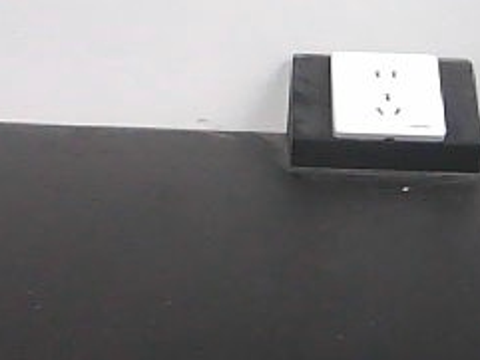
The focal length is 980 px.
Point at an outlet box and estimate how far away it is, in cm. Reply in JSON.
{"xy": [385, 96], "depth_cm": 76.2}
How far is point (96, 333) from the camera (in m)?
0.51
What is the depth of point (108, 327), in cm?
51.3
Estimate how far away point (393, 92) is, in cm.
76.5
